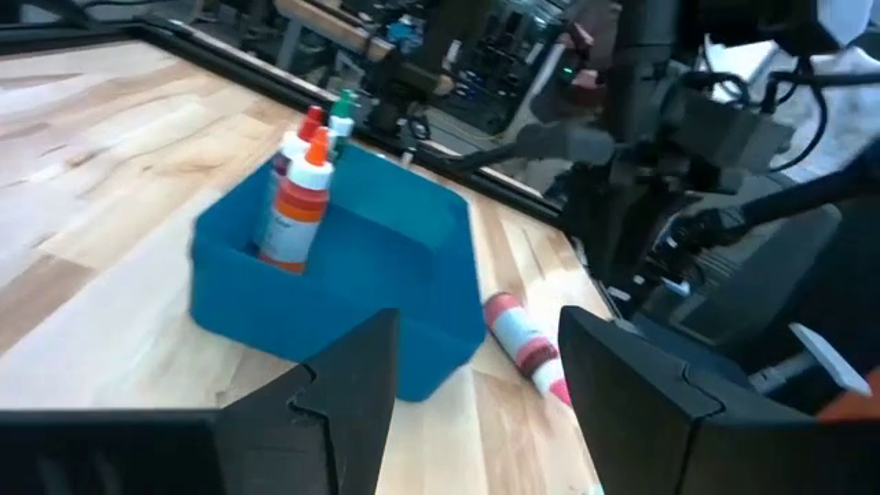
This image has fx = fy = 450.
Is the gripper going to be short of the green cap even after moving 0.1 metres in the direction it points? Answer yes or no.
Yes.
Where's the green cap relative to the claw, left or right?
Left.
